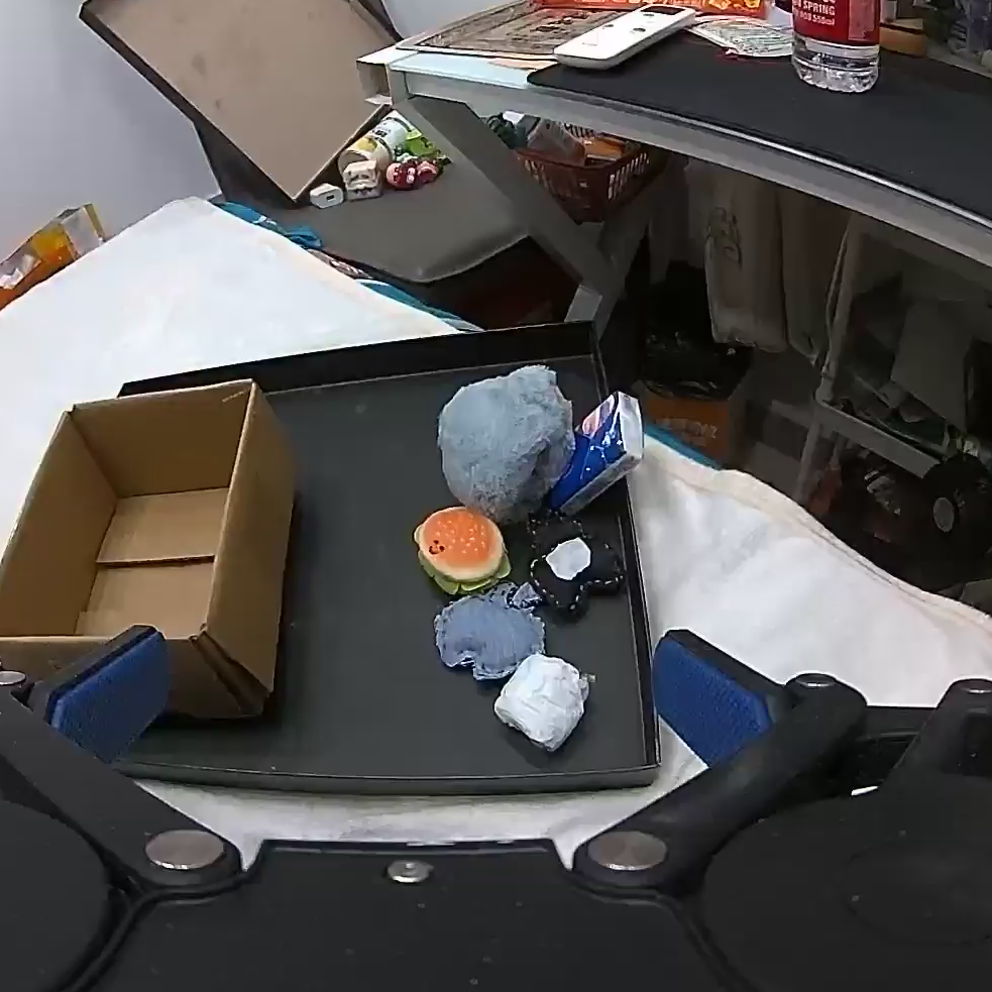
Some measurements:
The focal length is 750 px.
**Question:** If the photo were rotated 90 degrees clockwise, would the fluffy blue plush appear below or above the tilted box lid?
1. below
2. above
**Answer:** 1

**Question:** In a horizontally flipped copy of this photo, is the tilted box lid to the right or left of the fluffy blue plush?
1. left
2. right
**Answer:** 2

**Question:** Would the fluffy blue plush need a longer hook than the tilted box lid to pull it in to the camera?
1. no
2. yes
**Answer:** 1

